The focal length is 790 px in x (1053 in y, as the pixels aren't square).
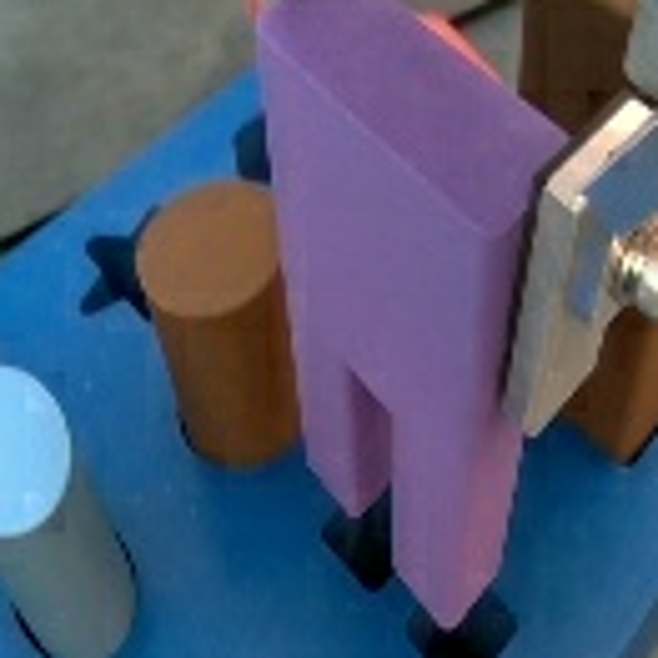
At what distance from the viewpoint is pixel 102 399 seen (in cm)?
25.7

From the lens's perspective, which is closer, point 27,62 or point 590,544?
point 590,544

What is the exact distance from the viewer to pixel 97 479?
24.0 centimetres

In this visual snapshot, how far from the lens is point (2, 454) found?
18.5 centimetres

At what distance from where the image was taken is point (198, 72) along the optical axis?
15.68 inches

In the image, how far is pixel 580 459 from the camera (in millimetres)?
225

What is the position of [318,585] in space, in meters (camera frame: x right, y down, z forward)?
(-0.003, 0.053, 0.213)

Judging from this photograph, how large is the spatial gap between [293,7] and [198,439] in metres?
0.118

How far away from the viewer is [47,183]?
0.381 metres

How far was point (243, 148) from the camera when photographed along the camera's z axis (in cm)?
33.0

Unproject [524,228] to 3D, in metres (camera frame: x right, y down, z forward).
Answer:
(0.029, -0.011, 0.115)

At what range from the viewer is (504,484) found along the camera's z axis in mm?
165

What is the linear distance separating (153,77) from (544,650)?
285mm

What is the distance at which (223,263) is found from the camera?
0.210 meters

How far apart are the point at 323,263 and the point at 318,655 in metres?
0.087

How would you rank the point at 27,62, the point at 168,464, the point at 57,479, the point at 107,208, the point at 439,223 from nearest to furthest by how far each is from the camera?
the point at 439,223 → the point at 57,479 → the point at 168,464 → the point at 107,208 → the point at 27,62

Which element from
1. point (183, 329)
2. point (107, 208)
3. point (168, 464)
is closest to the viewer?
point (183, 329)

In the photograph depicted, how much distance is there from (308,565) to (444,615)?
4.7 centimetres

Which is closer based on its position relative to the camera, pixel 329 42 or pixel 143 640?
pixel 329 42

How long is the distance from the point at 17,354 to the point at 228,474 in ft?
0.286

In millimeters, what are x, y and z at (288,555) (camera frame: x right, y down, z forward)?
(-11, 48, 219)

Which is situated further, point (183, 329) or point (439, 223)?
point (183, 329)

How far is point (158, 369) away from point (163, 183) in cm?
7.3
